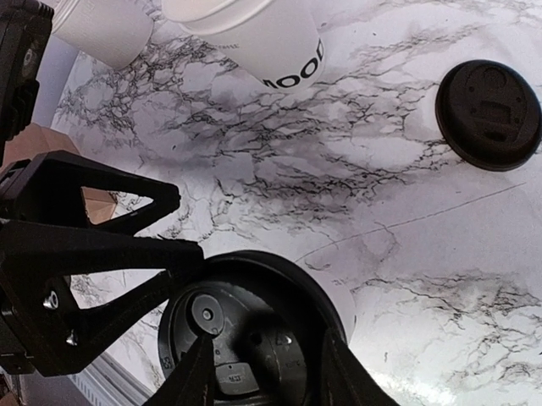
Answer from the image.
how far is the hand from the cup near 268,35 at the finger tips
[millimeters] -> Roughly 171 millimeters
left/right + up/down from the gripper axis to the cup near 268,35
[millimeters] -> Right: 2 millimeters, up: 109 millimeters
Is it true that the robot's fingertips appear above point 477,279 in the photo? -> No
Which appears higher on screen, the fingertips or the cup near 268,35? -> The cup near 268,35
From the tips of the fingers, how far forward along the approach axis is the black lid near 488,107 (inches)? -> Roughly 4.1 inches
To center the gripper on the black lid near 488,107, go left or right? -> Right
